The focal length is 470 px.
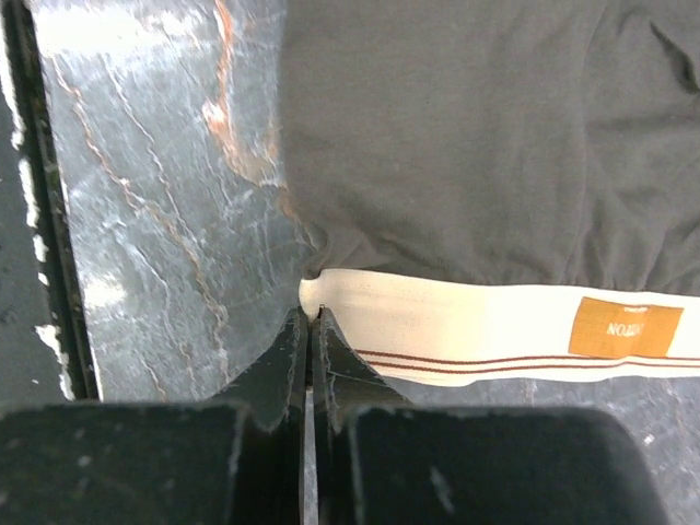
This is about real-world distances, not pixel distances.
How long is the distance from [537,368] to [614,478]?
165 millimetres

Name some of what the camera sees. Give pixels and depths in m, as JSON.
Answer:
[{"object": "underwear", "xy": [467, 141], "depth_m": 0.163}]

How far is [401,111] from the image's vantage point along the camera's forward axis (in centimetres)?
15.3

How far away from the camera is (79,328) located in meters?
0.13

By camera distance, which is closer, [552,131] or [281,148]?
[281,148]

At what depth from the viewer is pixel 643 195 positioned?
0.19 m

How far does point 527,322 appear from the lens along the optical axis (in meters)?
0.18

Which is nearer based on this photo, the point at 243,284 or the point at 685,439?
the point at 243,284

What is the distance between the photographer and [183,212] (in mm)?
135

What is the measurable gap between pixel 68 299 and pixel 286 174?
72 mm

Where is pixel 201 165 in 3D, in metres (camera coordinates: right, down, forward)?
(-0.043, -0.028, 0.134)

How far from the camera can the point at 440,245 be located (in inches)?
6.45

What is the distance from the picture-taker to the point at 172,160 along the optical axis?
0.13 metres

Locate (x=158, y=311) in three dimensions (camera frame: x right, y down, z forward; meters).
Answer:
(-0.058, 0.015, 0.137)

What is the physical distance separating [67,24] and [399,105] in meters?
0.10

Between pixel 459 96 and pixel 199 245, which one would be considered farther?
pixel 459 96

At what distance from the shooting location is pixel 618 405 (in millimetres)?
214
